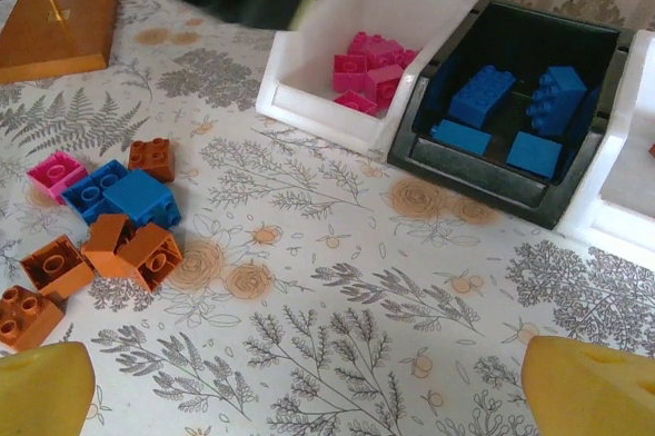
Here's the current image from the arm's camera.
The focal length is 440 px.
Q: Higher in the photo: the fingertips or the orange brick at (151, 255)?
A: In the photo, the orange brick at (151, 255) appears higher than the fingertips.
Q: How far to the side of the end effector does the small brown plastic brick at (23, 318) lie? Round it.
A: Approximately 17 cm to the left.
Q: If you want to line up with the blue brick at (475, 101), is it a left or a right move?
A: Right, I think.
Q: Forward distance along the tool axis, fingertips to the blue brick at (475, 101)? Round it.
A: Estimated 30 cm.
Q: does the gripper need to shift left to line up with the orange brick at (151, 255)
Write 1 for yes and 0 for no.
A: 1
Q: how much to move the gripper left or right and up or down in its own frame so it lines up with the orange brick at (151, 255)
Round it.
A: The gripper should go 10 cm to the left and 8 cm down.
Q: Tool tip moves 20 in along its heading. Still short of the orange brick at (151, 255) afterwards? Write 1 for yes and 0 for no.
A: 0
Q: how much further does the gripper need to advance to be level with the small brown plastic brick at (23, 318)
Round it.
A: Looks like 13 cm.
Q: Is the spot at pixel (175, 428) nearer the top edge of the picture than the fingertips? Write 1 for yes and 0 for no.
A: 0.
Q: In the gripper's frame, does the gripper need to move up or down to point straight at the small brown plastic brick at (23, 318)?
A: It's down.
